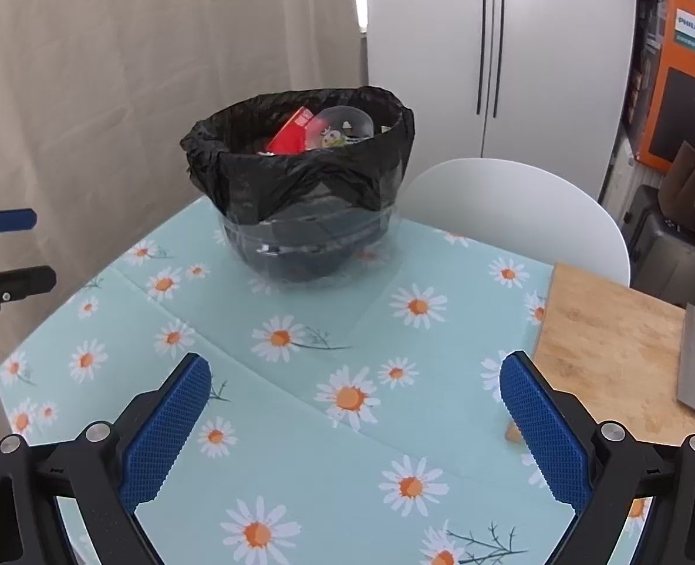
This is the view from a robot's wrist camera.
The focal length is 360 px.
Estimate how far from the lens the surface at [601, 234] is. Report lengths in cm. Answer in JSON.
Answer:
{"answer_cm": 42.0}
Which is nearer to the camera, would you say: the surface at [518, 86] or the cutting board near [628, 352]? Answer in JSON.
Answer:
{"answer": "cutting board near [628, 352]"}
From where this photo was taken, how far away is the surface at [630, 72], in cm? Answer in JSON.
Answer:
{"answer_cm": 76.9}
